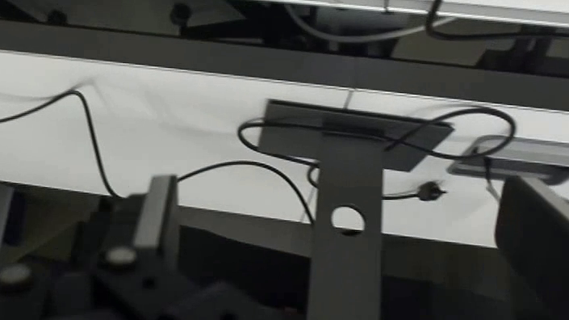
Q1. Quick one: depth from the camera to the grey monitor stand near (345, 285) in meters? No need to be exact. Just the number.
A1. 0.67

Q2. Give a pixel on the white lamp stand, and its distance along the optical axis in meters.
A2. Not in view

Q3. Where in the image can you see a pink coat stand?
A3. Not in this picture

